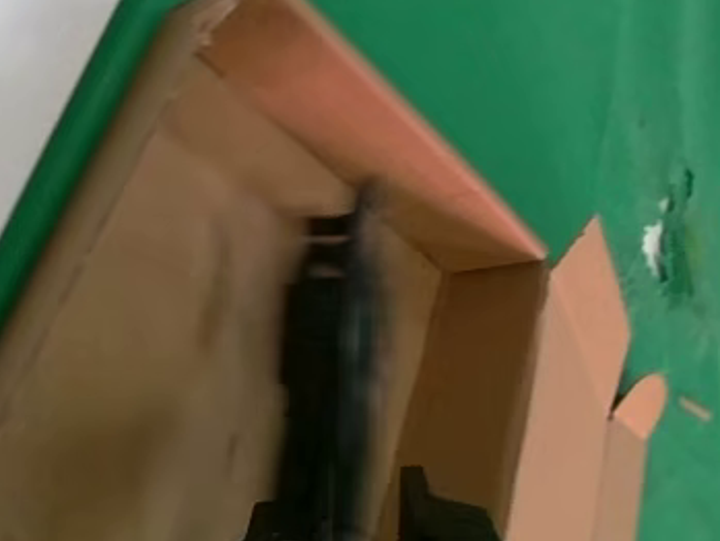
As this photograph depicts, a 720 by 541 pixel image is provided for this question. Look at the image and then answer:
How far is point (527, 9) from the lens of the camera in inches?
17.66

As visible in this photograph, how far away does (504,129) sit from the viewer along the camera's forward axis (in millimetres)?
422

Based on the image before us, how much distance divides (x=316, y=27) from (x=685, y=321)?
429 millimetres

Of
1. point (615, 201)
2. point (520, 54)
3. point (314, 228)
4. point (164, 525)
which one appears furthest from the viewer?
point (615, 201)

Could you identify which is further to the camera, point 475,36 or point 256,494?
point 475,36

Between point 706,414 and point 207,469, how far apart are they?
44.4cm

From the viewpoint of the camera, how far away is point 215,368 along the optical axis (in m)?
0.27

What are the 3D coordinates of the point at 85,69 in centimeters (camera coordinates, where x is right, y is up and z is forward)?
(-8.3, 6.1, 23.7)

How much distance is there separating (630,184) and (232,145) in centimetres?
33.6

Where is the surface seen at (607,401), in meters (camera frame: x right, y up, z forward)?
(0.138, -0.072, 0.465)

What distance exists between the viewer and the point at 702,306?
1.994 ft

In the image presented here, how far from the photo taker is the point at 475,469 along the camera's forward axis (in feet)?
1.04

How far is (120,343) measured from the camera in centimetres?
24.3

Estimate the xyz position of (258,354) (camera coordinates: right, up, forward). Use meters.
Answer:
(-0.035, -0.029, 0.285)

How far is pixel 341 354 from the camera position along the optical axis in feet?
0.94

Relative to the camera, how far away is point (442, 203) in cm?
32.1

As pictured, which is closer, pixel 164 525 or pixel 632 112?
pixel 164 525

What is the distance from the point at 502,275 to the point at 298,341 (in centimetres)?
10.2

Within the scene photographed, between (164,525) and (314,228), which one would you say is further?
(314,228)

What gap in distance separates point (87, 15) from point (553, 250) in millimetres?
295

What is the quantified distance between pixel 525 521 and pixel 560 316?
85mm

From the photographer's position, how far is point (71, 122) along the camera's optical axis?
0.762 ft

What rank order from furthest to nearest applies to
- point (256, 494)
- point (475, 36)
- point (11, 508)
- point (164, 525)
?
point (475, 36), point (256, 494), point (164, 525), point (11, 508)
